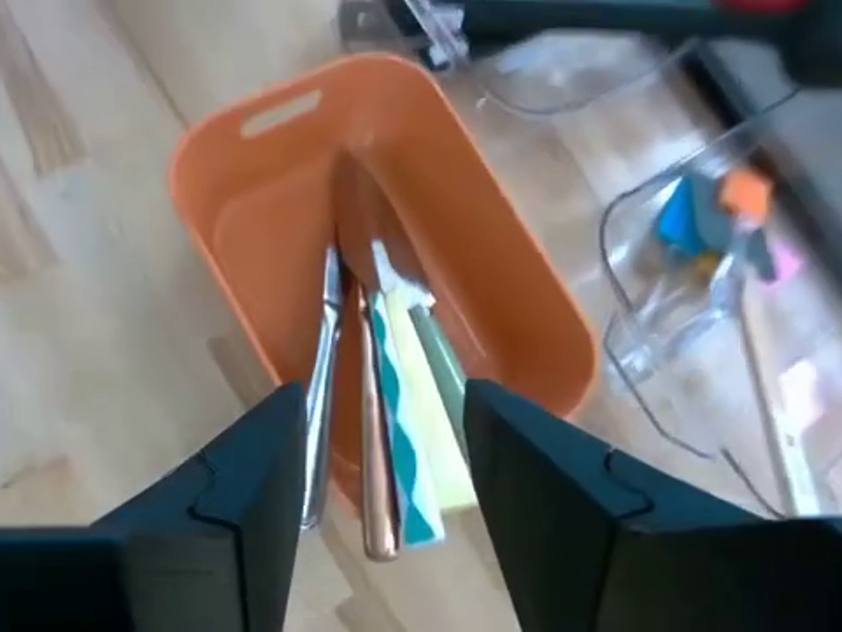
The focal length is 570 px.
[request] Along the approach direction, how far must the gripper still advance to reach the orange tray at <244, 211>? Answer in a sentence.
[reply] That'd be 232 mm.
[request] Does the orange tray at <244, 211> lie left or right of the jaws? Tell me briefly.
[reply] The orange tray at <244, 211>? left.
